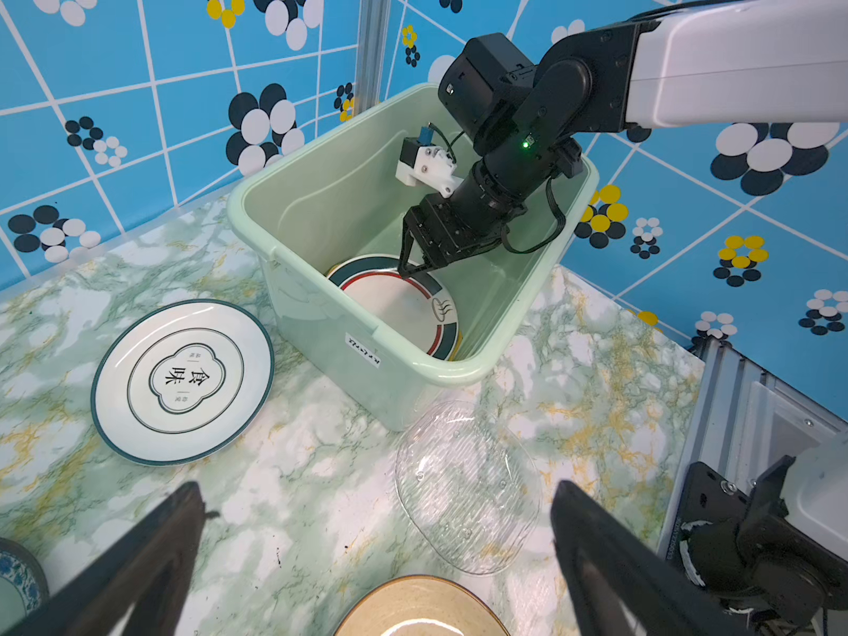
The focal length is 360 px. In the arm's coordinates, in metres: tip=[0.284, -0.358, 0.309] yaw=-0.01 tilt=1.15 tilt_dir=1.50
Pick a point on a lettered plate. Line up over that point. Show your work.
Lettered plate: at (182, 379)
Where the gripper would land: (327, 575)
Offset right in the picture ≈ -0.176 m
Offset up in the picture ≈ 0.166 m
Picture right, in the arm's axes = (cos(yaw), sin(yaw)) = (cos(-0.01), sin(-0.01)) = (1.000, -0.010)
Picture up, in the arm's axes = (-sin(yaw), cos(yaw)) = (0.010, 1.000)
Move = offset right × picture right + offset up × picture up = -0.176 × (1.000, -0.010) + 0.166 × (0.010, 1.000) = (-0.174, 0.168) m
New position = tip + move = (0.284, -0.358) + (-0.174, 0.168) = (0.110, -0.190) m
Length of the move = √((-0.174)² + 0.168²) = 0.242 m
Already lined up (within 0.02 m)? 0.242 ≥ 0.02, so no
